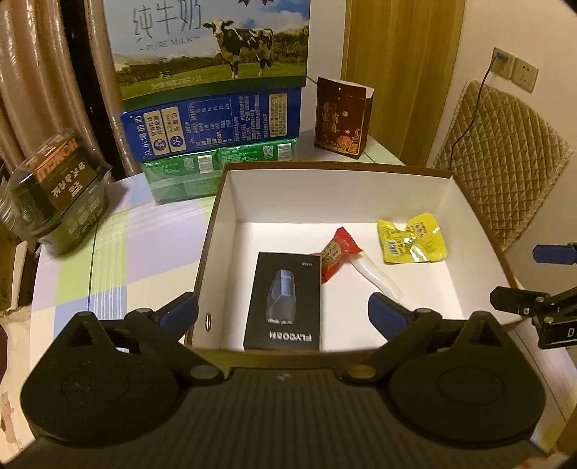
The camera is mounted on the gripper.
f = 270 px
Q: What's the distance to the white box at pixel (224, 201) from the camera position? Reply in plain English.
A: About 33.9 cm.
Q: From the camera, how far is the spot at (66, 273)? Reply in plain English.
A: 36.4 cm from the camera.
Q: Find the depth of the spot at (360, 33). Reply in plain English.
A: About 60.4 cm.
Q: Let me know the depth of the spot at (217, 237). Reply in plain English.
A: The camera is 30.8 cm from the spot at (217, 237).
